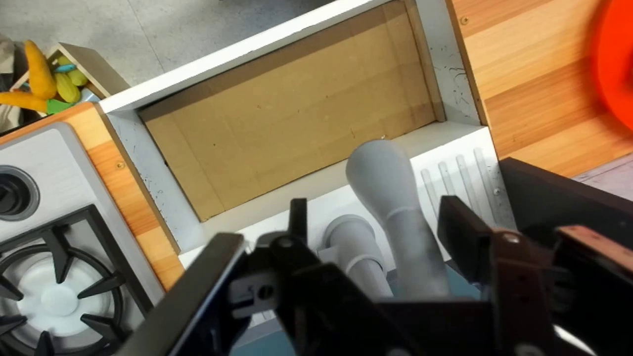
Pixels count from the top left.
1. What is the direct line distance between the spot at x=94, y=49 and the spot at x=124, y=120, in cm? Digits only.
63.0
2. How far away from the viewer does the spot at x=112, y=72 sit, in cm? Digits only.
84.4
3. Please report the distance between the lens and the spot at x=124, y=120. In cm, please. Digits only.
37.9
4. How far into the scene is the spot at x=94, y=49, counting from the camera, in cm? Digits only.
85.9
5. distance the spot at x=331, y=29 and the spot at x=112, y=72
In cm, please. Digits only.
65.7
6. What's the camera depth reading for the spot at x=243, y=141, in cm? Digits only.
44.6
